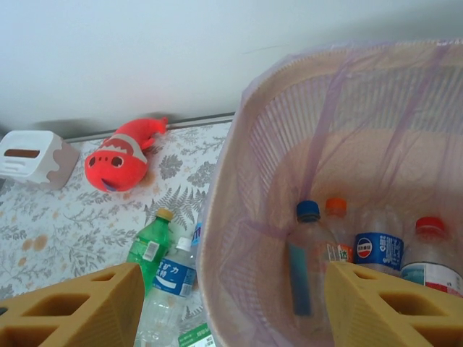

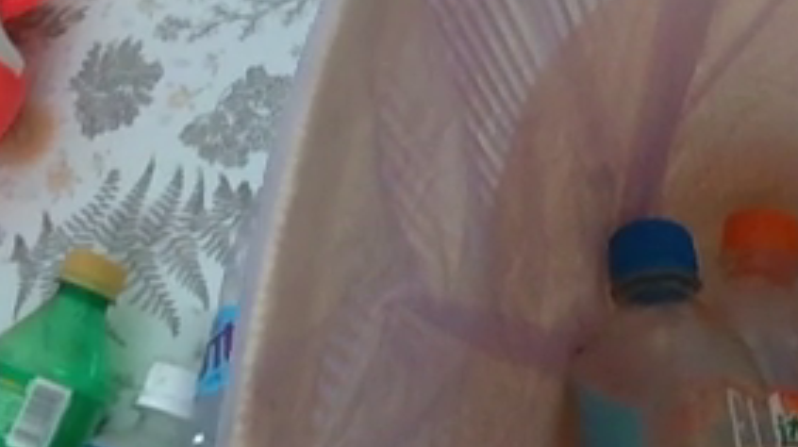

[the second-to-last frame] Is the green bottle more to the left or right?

left

